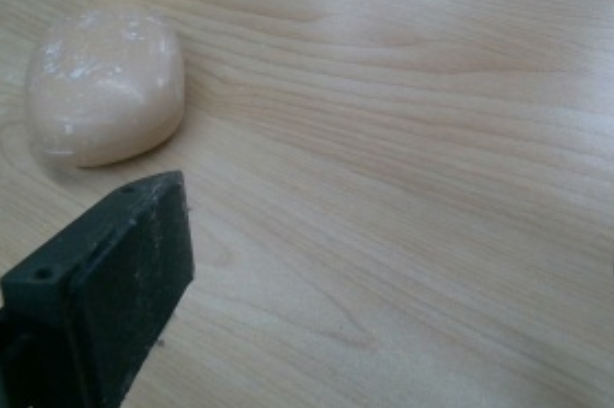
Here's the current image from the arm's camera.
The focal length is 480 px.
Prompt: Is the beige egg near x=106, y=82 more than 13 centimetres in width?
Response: No.

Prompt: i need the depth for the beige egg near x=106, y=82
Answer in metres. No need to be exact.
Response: 0.16 metres, roughly.

